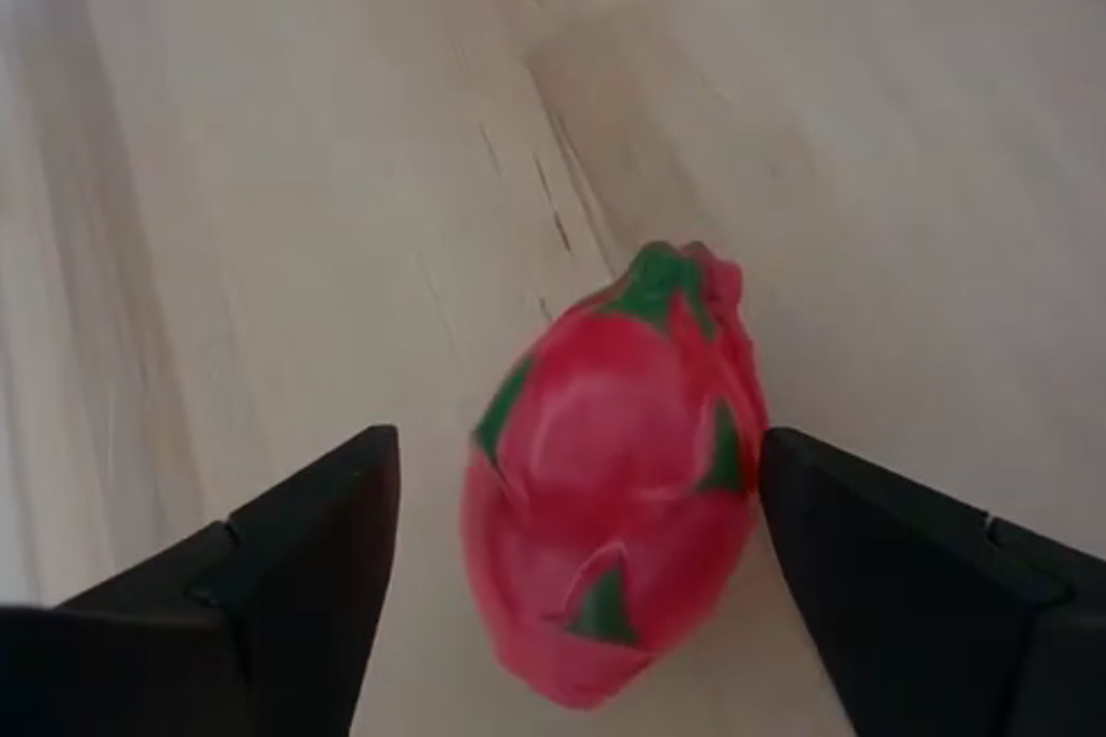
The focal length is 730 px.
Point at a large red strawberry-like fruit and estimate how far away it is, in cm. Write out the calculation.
Location: (625, 422)
Opposite edges: (474, 451), (750, 492)
Size in pixels = sqrt((750 - 474)**2 + (492 - 451)**2) = 279 px
Actual size ~ 4.2 cm
Distance = focal length * actual size / size in pixels = 730 * 4.2 / 279 = 11.0 cm
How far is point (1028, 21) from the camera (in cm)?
14.8
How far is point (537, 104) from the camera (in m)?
0.175
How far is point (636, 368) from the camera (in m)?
0.105
